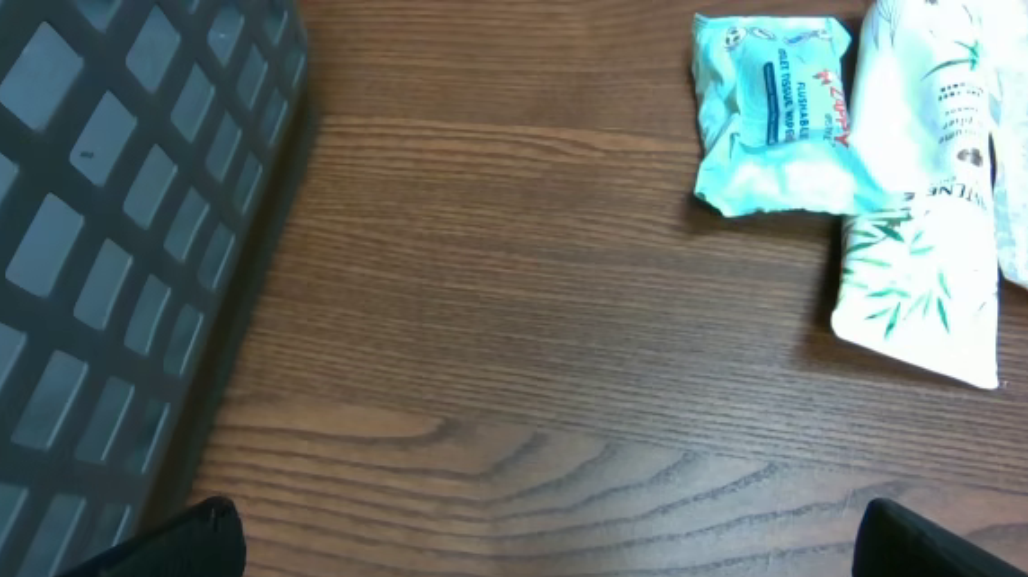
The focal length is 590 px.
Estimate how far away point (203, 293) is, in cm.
22.5
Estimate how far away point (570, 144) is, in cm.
30.3
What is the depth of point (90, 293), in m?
0.169
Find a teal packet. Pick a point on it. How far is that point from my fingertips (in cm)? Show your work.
Where the fingertips would meet: pixel (535, 531), depth: about 9.5 cm
Teal packet: pixel (779, 162), depth: about 25.0 cm
Ahead = object depth - fingertip depth = 25.0 - 9.5 = 15.5 cm
Right of the fingertips: about 10.3 cm
Down from the fingertips: about -10.3 cm
Distance = sqrt(ahead^2 + right^2 + down^2) = sqrt(15.5^2 + 10.3^2 + (-10.3)^2) = 21.3 cm
